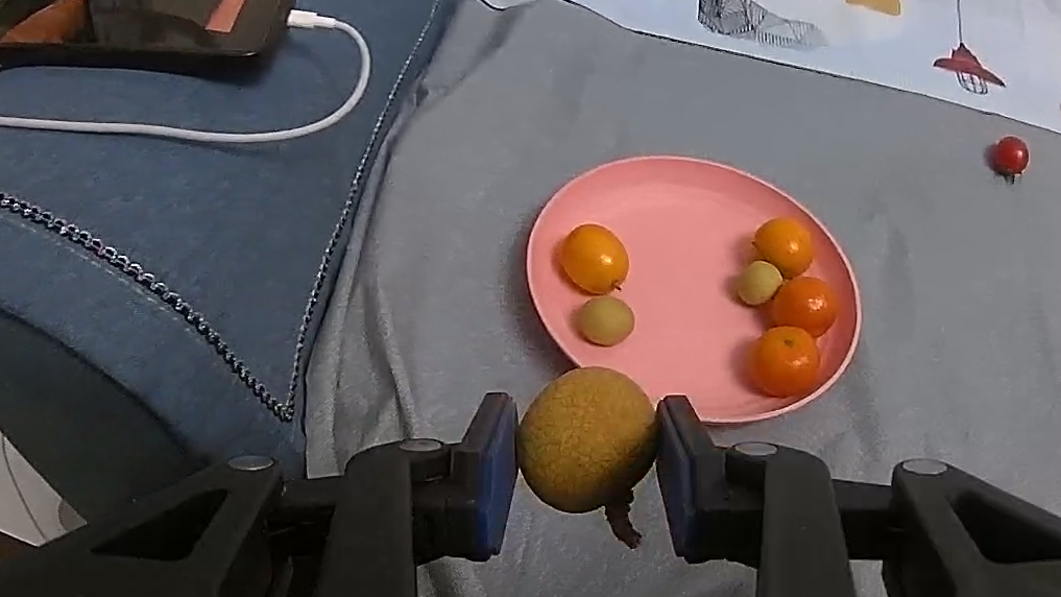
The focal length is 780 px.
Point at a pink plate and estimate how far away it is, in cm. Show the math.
Position in the image: (683, 217)
Endpoints: (539, 215), (852, 354)
Size in the image = sqrt((852 - 539)**2 + (354 - 215)**2) = 342 px
Real size ~ 20.0 cm
Distance from the camera = focal length * real size / size in the image = 780 * 20.0 / 342 = 45.6 cm
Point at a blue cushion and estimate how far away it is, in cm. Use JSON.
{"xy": [127, 302], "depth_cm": 24.3}
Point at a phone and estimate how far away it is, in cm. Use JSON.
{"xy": [179, 19], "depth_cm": 31.8}
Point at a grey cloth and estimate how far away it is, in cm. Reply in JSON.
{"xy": [985, 278], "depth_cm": 50.6}
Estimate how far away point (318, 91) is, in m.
0.348
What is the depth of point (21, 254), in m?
0.228
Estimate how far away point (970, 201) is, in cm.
56.1
